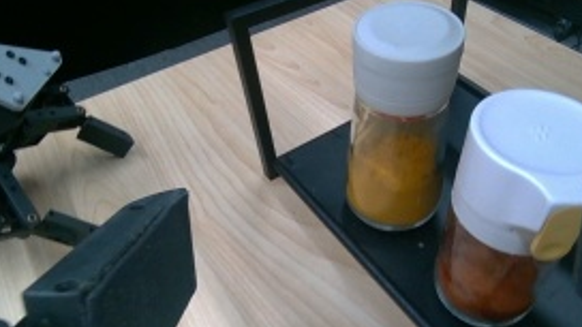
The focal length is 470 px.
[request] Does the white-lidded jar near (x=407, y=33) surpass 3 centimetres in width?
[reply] yes
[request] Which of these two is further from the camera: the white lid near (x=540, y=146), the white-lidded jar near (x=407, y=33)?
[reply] the white-lidded jar
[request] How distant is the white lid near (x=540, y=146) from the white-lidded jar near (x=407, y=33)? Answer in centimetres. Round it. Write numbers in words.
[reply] nine centimetres
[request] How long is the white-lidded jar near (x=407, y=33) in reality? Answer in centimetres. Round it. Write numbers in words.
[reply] fourteen centimetres
